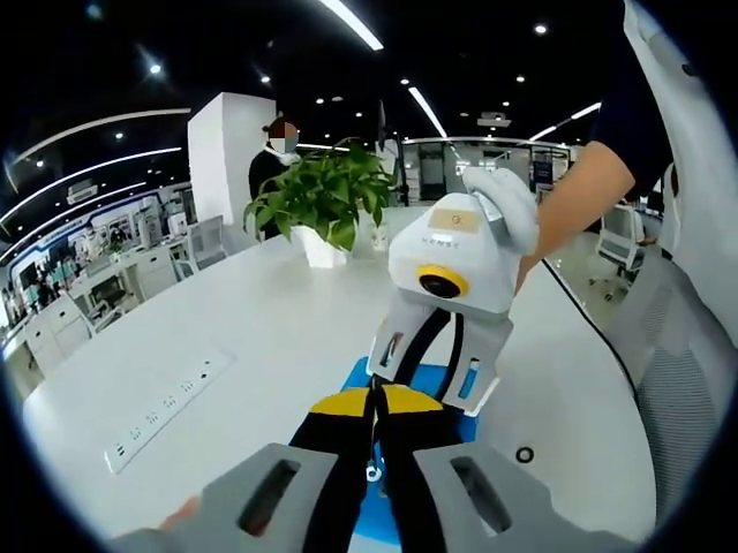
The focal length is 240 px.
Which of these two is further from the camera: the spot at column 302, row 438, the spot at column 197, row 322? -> Between the spot at column 302, row 438 and the spot at column 197, row 322, the object deeper in the scene is the spot at column 197, row 322.
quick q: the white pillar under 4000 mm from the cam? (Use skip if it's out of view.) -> yes
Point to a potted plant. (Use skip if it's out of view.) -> column 324, row 202
